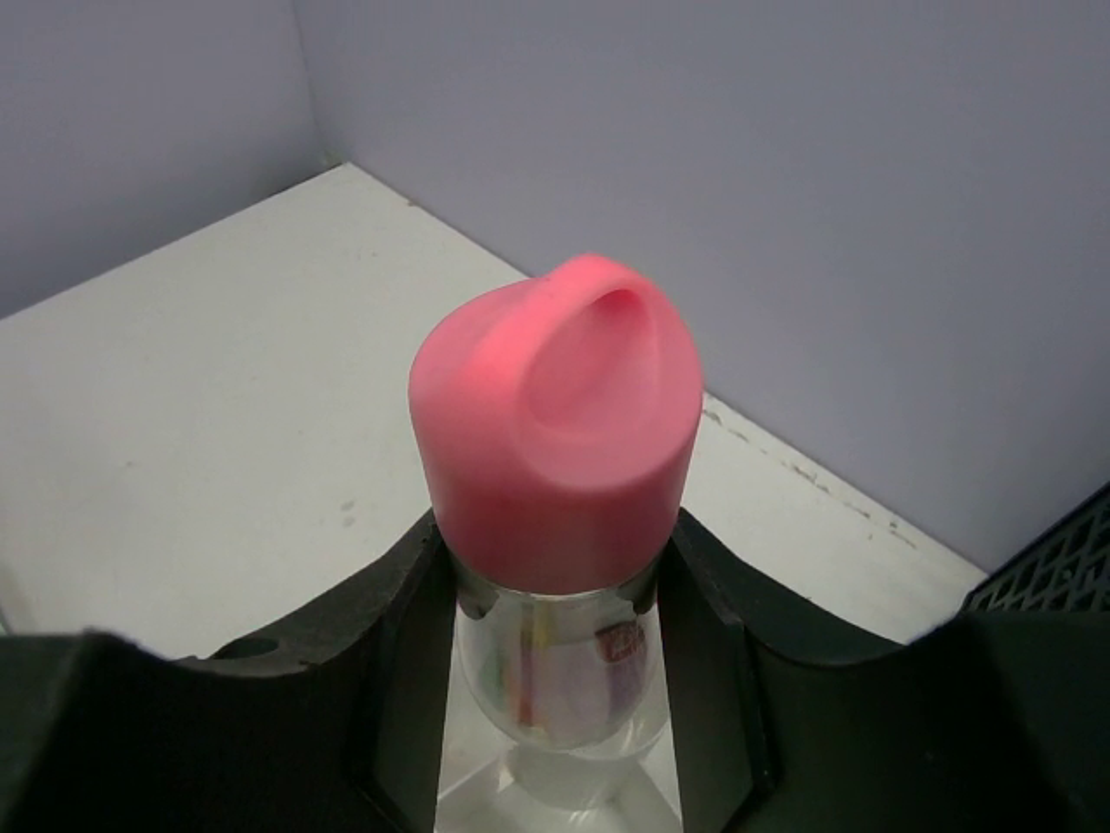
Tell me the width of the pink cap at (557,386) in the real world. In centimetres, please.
Approx. 4.2 centimetres
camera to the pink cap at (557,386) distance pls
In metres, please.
Approx. 0.094 metres
